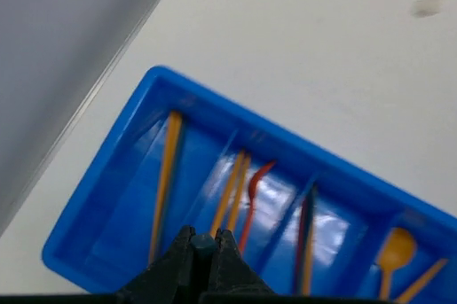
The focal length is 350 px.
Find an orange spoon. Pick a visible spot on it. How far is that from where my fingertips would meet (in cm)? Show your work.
Where the fingertips would meet: at (208, 236), depth ≈ 14.9 cm
Orange spoon: at (400, 247), depth ≈ 34.8 cm
Ahead = object depth - fingertip depth = 34.8 - 14.9 = 19.9 cm
Right of the fingertips ≈ 18.5 cm
Down from the fingertips ≈ 3.4 cm
Straight-line distance = sqrt(ahead^2 + right^2 + down^2) = sqrt(19.9^2 + 18.5^2 + 3.4^2) = 27.4 cm
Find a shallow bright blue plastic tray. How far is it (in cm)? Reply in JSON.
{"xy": [97, 246], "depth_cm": 36.5}
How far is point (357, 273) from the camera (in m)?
0.328
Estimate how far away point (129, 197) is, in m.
0.371
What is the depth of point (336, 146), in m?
0.379
